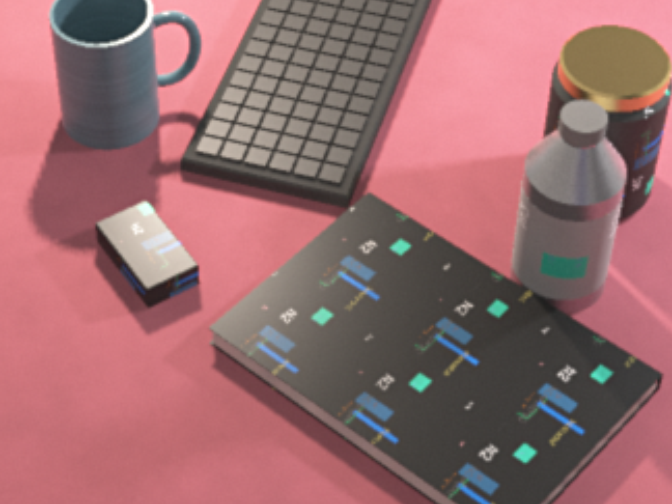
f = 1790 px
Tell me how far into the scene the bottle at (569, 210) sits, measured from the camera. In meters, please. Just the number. 1.17
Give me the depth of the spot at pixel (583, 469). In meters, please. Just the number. 1.16
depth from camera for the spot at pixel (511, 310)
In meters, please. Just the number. 1.23
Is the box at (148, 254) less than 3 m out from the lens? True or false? True.
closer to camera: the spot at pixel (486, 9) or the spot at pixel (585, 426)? spot at pixel (585, 426)
